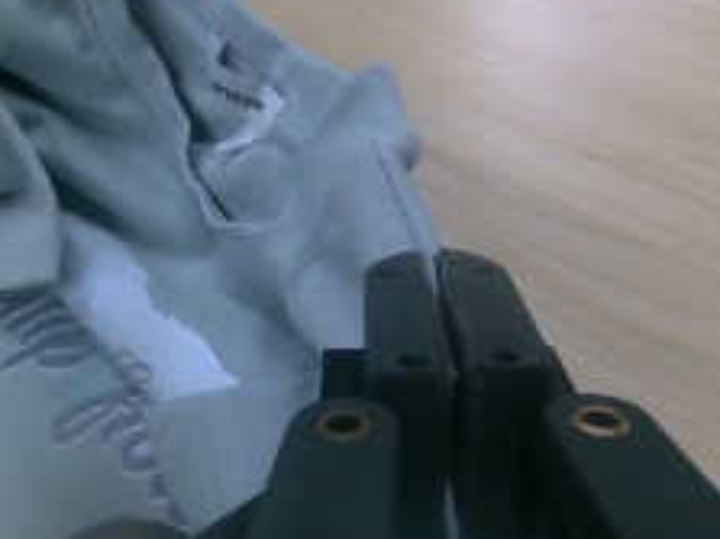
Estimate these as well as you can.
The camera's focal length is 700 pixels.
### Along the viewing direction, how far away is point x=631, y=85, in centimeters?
29.1

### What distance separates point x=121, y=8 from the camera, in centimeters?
22.6

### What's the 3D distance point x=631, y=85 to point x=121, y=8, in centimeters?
20.1

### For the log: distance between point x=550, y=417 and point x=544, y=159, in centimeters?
21.5

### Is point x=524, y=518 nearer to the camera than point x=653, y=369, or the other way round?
point x=524, y=518

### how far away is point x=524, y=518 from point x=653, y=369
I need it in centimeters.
14.9

